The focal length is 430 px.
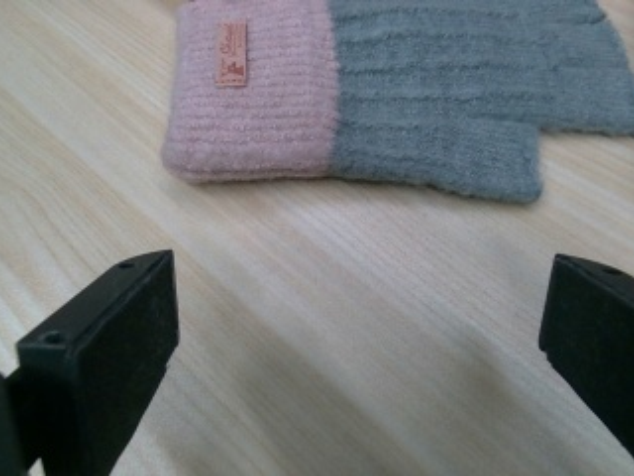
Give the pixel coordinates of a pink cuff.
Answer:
[254, 116]

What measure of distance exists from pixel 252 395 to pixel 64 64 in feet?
0.488

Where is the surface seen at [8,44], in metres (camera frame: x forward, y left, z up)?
(0.176, 0.127, 0.080)

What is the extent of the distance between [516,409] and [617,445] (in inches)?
0.96

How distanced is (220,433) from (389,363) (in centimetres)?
4.8

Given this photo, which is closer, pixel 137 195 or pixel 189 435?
pixel 189 435

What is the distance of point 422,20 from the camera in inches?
5.82

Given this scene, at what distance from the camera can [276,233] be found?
13.5 cm

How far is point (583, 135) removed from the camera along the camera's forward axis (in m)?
0.145

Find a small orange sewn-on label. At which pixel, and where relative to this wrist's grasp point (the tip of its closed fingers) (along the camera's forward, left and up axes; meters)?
(232, 54), offset (0.031, 0.037, 0.068)

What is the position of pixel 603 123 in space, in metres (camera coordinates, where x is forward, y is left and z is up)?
(0.141, -0.094, 0.038)

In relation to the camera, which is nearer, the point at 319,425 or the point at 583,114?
the point at 319,425

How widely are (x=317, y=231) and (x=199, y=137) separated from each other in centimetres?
4.6

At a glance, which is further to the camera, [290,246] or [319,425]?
[290,246]

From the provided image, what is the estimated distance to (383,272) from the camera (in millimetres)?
128

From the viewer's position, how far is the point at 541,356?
11.6cm

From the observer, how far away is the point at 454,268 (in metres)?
0.127

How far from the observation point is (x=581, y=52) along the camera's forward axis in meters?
0.150

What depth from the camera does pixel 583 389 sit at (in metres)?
0.076
